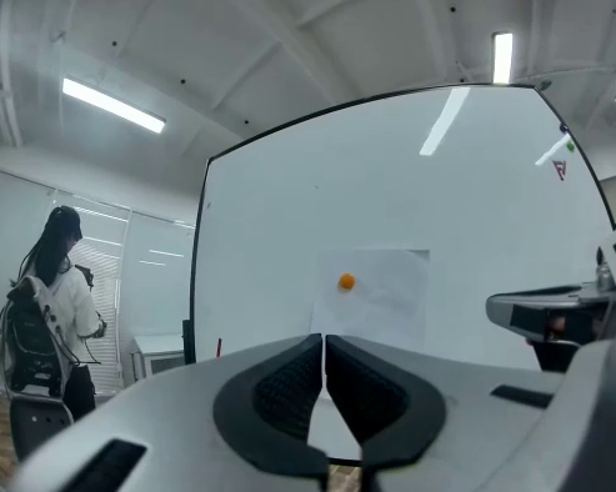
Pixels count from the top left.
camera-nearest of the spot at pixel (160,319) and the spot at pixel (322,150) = the spot at pixel (322,150)
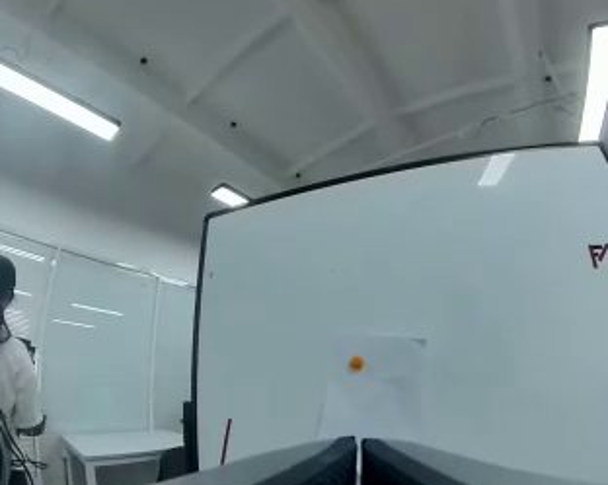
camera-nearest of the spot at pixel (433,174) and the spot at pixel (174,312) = the spot at pixel (433,174)
